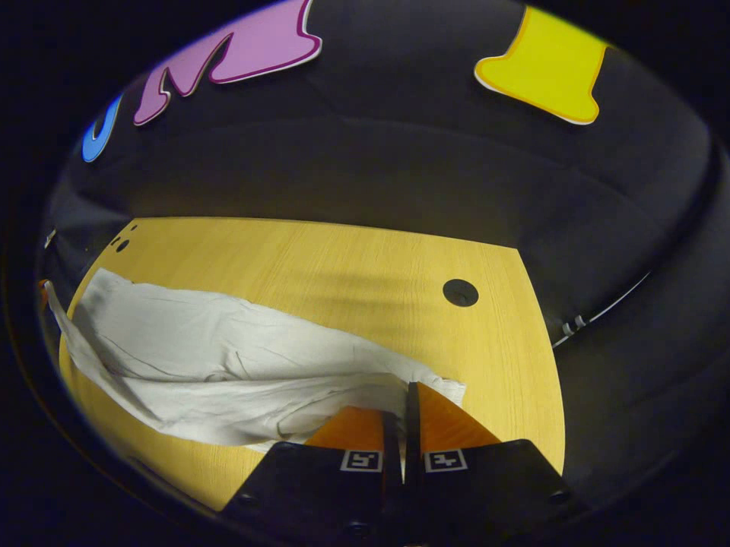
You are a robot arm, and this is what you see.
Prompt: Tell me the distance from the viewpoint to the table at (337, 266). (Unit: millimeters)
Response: 379 mm.

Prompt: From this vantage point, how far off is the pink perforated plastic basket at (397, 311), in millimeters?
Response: Not visible.

